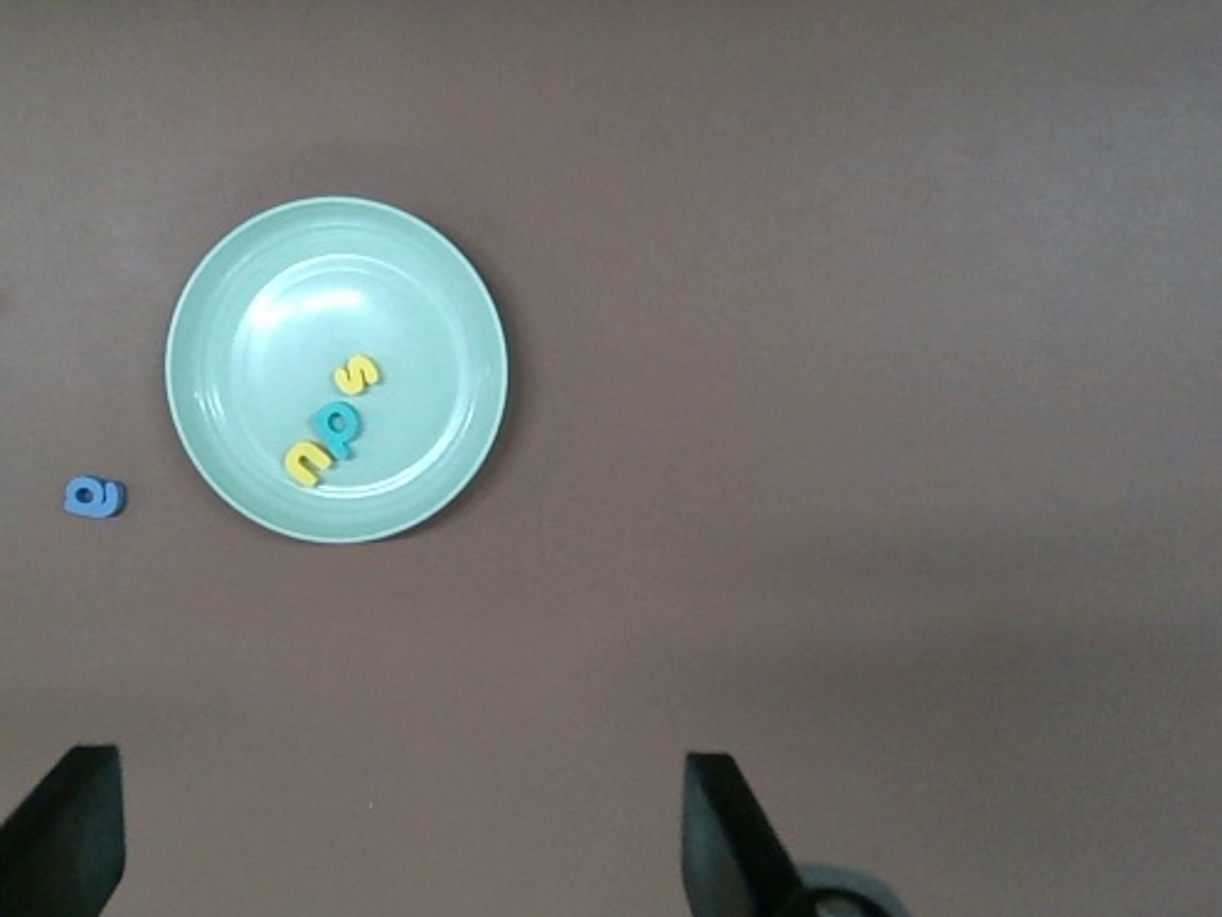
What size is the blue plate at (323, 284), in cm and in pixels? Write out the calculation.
Real span ≈ 19.9 cm
Edge pixels: (336, 198), (336, 541)
Span in the image = 541 - 198 = 343 px
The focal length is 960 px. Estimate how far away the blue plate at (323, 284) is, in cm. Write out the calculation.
Distance = focal length × real span / span in the image = 960 × 19.9 / 343 = 55.7 cm
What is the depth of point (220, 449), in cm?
56.9
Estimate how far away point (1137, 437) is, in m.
0.546
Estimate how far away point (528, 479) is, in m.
0.572
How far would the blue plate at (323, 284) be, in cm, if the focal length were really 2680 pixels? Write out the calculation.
Distance = focal length × real span / span in the image = 2680 × 19.9 / 343 = 155.5 cm
